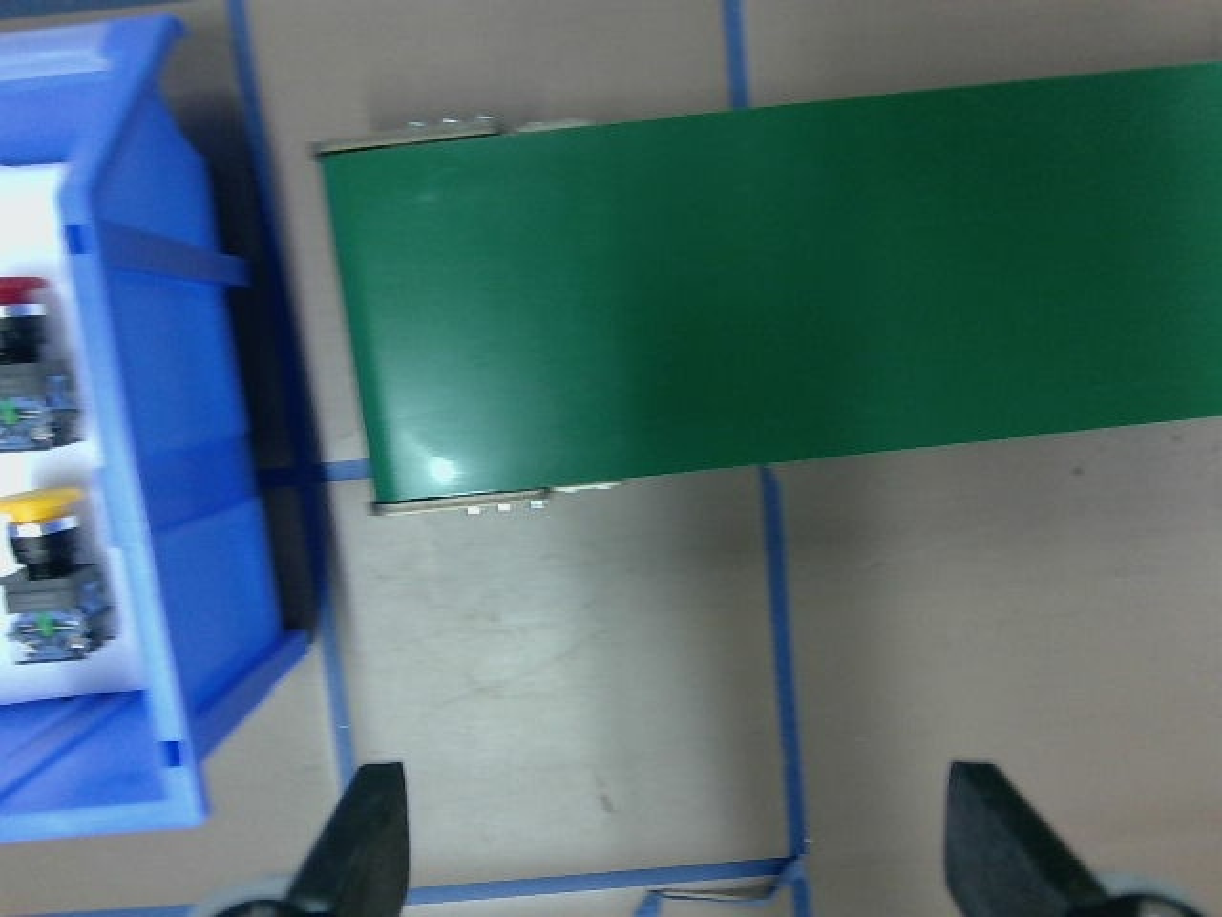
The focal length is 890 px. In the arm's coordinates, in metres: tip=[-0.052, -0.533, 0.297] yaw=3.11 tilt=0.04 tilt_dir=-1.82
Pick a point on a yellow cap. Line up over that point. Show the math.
Yellow cap: pixel (48, 505)
Where the gripper would land: (639, 527)
Error right in the image ≈ -0.275 m
Error up in the image ≈ 0.022 m
Image right, in the arm's axes = (cos(yaw), sin(yaw)) = (cos(3.11), sin(3.11)) = (-1.000, 0.032)
Image up, in the arm's axes = (-sin(yaw), cos(yaw)) = (-0.032, -1.000)
Move = error right × image right + error up × image up = -0.275 × (-1.000, 0.032) + 0.022 × (-0.032, -1.000) = (0.274, -0.031) m
Goal = tip + move = (-0.052, -0.533) + (0.274, -0.031) = (0.222, -0.564) m
Length of the move = √(0.274² + (-0.031)²) = 0.276 m
Lined up before the move (within 0.02 m)? 0.276 ≥ 0.02, so no
